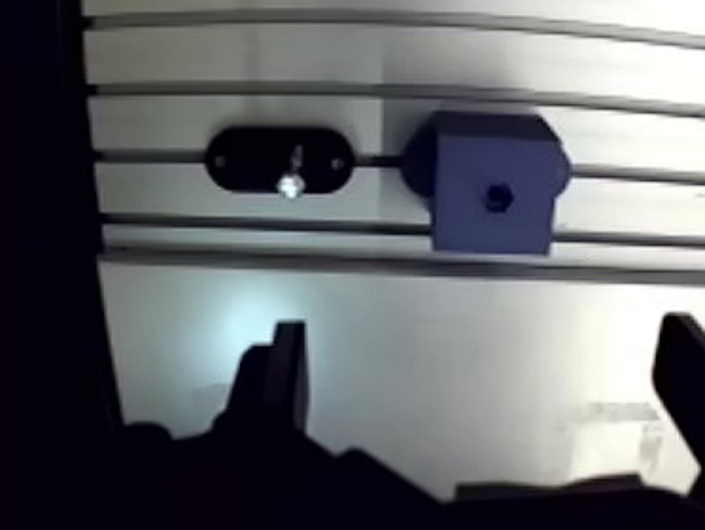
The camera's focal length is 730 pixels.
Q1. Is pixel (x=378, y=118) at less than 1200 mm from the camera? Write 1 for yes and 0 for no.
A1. 1

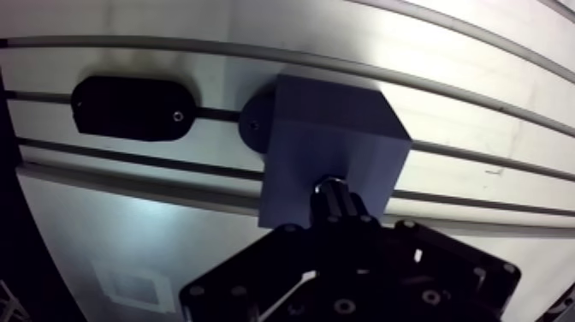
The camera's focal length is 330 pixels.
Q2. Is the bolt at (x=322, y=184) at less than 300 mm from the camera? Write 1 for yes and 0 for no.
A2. 1

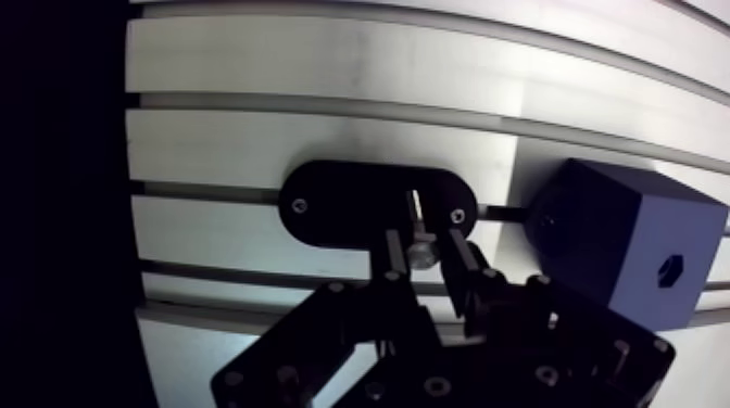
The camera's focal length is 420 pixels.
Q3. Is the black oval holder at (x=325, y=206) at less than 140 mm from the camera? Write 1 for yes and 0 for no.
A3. 0

